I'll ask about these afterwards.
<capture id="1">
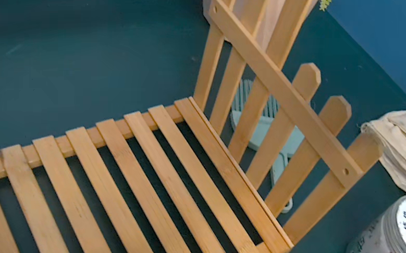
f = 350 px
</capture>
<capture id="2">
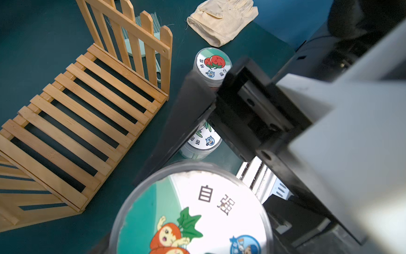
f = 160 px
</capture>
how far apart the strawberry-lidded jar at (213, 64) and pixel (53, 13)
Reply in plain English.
Taking depth into account, the strawberry-lidded jar at (213, 64) and pixel (53, 13) are 40.9 centimeters apart.
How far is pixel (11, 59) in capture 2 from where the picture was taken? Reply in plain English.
Along the camera's viewing axis, pixel (11, 59) in capture 2 is 32.2 centimeters out.
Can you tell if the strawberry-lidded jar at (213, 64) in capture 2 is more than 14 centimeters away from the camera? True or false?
True
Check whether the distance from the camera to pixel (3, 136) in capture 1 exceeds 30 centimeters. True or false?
True
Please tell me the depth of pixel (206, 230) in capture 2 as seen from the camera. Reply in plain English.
Pixel (206, 230) in capture 2 sits 7.2 centimeters from the camera.
